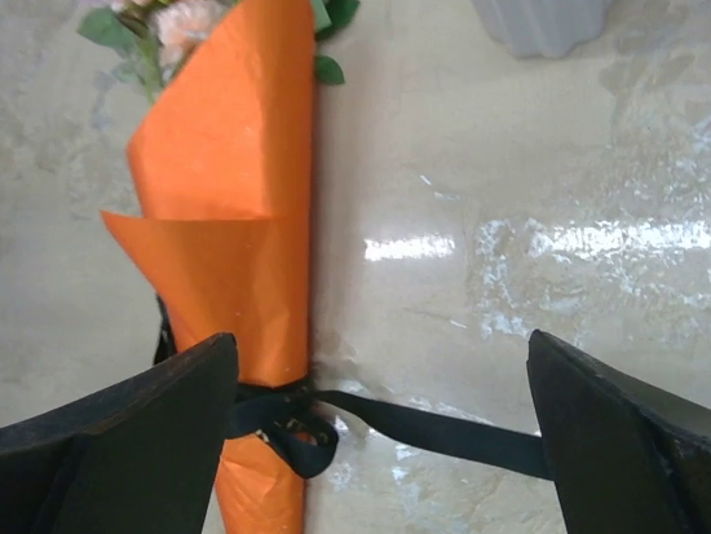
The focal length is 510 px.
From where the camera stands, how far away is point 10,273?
568 mm

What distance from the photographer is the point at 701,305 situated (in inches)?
10.35

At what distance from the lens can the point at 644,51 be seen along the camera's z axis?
0.283m

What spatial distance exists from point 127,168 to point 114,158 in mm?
22

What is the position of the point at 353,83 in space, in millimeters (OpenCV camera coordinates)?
(-1, -133, 374)

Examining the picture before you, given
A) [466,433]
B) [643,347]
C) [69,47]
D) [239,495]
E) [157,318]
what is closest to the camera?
[643,347]

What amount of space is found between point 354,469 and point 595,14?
0.324 m

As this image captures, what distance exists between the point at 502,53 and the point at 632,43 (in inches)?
3.01

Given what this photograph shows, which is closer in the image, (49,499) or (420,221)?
(49,499)

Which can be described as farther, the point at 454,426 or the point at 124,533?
the point at 454,426

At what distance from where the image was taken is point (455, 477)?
32.3 cm

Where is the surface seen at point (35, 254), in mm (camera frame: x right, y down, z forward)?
(-333, -13, 548)

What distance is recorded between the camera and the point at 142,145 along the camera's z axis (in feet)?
1.130

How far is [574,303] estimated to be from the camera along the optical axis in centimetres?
29.4

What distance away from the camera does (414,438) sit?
0.336 metres

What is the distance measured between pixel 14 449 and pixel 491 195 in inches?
11.62

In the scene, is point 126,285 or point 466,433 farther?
point 126,285

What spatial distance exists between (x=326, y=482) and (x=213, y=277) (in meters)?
0.175

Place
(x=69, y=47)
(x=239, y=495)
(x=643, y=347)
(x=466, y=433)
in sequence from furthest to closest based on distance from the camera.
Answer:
(x=69, y=47) > (x=239, y=495) > (x=466, y=433) > (x=643, y=347)

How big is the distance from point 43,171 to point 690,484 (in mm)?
621

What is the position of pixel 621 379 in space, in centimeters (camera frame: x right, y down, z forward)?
(5.5, 2.3, 10.1)

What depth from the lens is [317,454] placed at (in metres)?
0.335

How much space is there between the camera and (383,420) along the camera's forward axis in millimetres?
347
